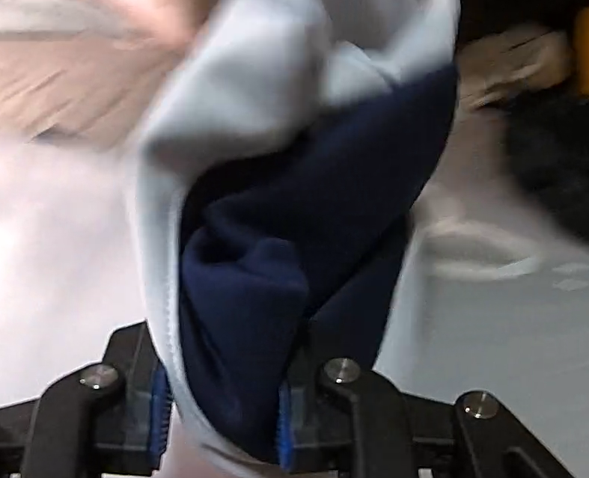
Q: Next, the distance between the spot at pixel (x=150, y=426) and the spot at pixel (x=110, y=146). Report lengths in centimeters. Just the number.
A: 32.7
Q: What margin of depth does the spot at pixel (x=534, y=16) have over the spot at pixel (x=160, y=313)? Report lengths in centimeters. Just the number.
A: 53.0
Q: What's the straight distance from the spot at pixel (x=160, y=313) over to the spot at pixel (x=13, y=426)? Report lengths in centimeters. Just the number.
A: 3.7
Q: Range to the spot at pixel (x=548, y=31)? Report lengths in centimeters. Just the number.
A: 63.4
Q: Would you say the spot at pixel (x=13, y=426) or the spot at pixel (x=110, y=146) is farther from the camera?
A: spot at pixel (x=110, y=146)
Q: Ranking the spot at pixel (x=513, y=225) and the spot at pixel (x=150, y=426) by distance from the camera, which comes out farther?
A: spot at pixel (x=513, y=225)
